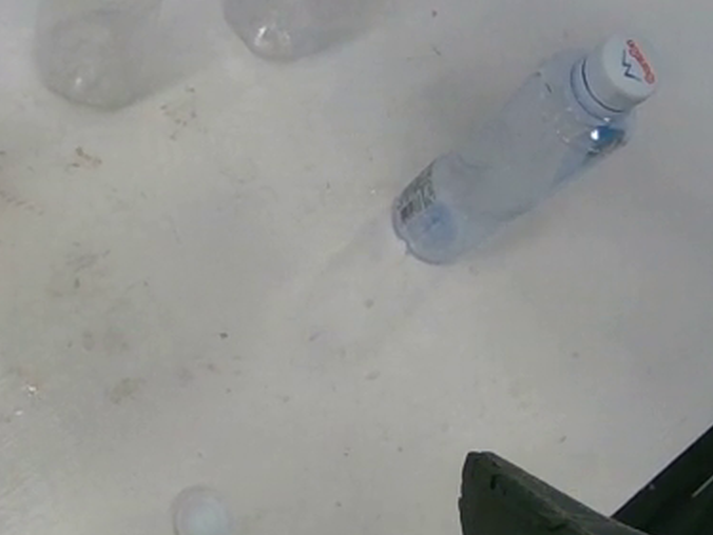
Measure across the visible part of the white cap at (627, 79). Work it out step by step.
Real size ≈ 3.0 cm
Opposite edges: (600, 45), (644, 100)
Size in the image = √((644 - 600)² + (100 - 45)²) = 70 px
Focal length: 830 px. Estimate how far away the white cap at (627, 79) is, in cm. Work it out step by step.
Depth = focal length × real size / size in the image = 830 × 3.0 / 70 = 35.6 cm
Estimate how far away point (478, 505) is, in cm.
13.8
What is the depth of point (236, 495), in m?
0.450
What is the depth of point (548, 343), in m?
0.529
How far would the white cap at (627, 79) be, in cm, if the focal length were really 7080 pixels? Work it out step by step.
Depth = focal length × real size / size in the image = 7080 × 3.0 / 70 = 303.4 cm
